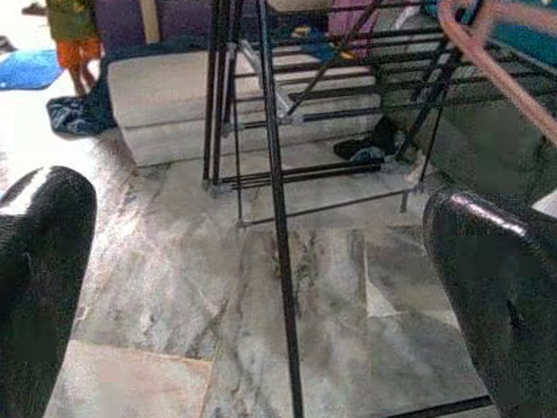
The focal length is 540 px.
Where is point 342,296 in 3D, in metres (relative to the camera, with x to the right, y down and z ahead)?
(0.140, 0.195, 1.232)

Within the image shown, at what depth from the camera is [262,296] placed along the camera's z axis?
1.222 m

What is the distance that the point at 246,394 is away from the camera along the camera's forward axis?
1.020 meters

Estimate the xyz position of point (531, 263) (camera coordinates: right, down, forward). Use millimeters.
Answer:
(34, 7, 76)

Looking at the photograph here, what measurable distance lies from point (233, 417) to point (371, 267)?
1.662 feet

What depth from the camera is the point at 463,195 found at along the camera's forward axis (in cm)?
9.4

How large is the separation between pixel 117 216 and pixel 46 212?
1.413 meters

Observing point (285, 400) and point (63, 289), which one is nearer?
point (63, 289)

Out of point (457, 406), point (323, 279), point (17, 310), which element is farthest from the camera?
point (323, 279)

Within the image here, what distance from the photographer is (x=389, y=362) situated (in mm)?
1097

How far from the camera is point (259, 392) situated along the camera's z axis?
1.026 metres

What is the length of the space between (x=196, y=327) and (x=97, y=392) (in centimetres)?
23.6

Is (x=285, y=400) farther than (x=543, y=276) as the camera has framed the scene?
Yes

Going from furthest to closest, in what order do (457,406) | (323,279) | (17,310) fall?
(323,279), (457,406), (17,310)

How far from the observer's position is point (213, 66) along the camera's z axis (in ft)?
3.739

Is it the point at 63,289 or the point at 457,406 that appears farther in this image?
the point at 457,406

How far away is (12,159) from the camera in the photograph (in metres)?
1.638

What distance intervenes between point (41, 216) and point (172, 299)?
1165mm

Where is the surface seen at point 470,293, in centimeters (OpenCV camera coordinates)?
(3.2, 1.4, 9.3)

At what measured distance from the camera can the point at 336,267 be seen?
4.286ft

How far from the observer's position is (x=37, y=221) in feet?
0.242

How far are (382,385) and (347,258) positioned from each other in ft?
1.178

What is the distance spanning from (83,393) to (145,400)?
0.391 ft
